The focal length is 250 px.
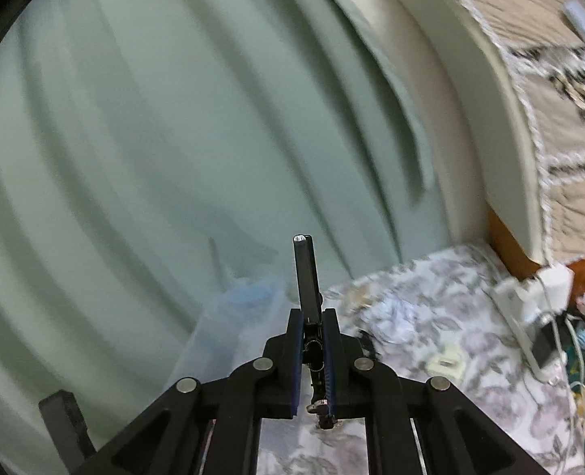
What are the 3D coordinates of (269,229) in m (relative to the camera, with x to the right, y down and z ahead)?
(-0.046, -0.016, 0.496)

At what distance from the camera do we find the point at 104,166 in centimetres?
41.8

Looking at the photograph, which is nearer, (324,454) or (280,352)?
(280,352)

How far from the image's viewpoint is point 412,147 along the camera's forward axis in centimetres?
36.2

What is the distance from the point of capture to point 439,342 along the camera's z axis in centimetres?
32.0

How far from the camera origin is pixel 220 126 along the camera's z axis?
40.5 centimetres

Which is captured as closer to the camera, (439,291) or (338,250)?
(439,291)

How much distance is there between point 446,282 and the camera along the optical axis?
406 millimetres

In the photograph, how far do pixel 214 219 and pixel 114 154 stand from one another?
0.280m

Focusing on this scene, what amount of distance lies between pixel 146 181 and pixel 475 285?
689mm

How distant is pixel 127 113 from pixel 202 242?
349 mm

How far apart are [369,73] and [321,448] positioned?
1.866ft

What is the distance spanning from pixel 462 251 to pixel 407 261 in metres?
0.129

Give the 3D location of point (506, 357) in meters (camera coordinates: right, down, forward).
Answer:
(0.300, 0.167, 0.223)

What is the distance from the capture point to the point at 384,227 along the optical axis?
0.453 meters

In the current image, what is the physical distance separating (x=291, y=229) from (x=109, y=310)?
0.448m

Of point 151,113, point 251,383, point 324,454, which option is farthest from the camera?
point 151,113

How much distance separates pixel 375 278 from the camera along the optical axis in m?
0.521

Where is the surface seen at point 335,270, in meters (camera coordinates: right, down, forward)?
(0.098, 0.075, 0.555)

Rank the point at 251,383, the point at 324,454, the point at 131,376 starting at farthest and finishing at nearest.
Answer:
1. the point at 131,376
2. the point at 324,454
3. the point at 251,383

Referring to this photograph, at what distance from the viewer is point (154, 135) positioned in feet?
1.354

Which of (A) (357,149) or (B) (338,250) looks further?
(B) (338,250)

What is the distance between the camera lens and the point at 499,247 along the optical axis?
363 mm
